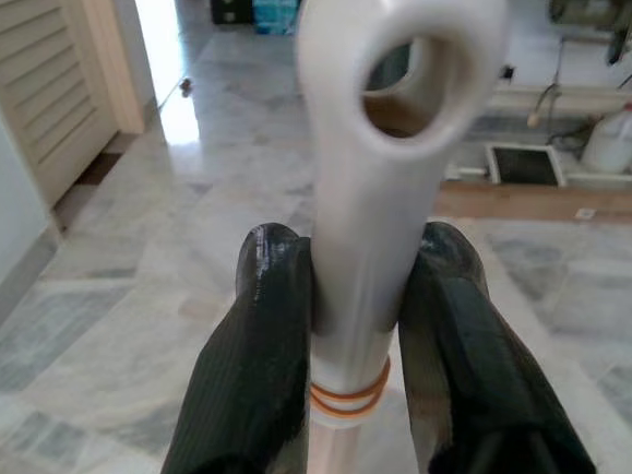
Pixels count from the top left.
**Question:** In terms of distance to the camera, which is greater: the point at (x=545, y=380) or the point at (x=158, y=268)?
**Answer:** The point at (x=158, y=268)

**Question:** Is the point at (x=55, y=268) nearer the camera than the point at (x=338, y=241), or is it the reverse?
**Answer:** The point at (x=338, y=241)

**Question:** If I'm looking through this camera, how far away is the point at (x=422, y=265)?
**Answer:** 0.084 m

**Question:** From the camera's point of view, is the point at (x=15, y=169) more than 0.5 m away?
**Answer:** Yes

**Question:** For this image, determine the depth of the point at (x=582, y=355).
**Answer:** 0.959 m

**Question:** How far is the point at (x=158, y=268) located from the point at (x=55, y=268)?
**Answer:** 0.266 m

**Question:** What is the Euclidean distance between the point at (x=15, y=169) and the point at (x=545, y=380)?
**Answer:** 1.218 m

